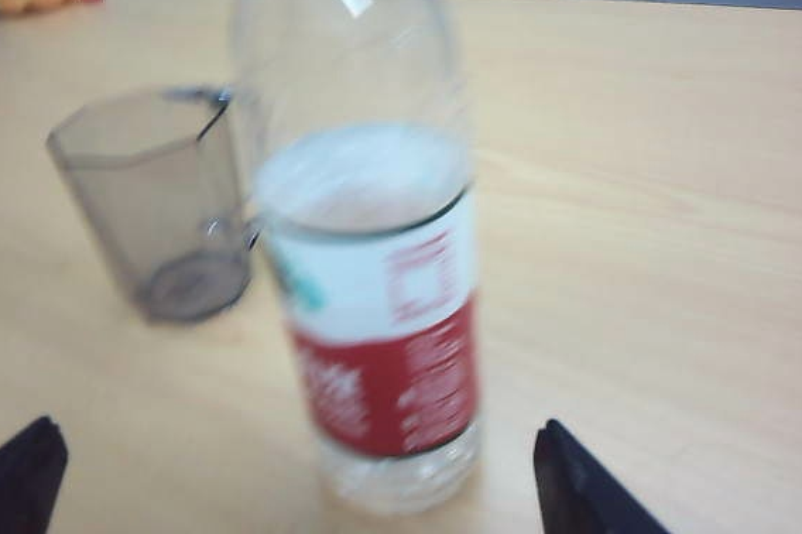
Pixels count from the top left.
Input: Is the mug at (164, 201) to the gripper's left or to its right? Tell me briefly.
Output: left
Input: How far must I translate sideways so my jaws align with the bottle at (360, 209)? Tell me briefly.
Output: About 0.7 cm right, I think.
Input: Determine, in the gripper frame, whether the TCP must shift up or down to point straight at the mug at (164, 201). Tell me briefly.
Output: Move the gripper down.
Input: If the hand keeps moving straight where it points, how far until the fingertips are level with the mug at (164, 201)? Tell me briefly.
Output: Looks like 17.6 cm.
